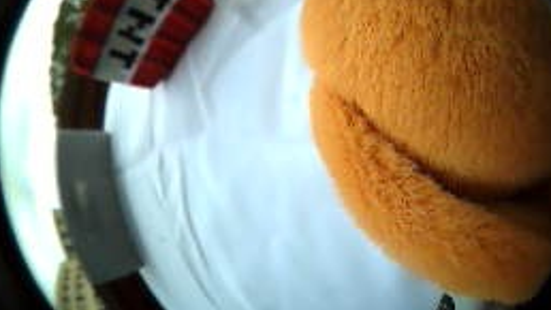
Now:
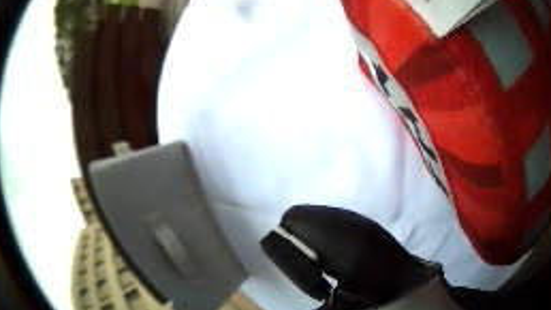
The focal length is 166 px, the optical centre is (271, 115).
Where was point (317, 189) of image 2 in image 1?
[135, 138]
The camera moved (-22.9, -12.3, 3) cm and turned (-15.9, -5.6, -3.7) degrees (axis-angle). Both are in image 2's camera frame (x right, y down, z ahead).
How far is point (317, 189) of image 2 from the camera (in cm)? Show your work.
Match in image 1: (135, 138)
Lens distortion: too large to triangulate
Estimated depth ≈ 18.1 cm
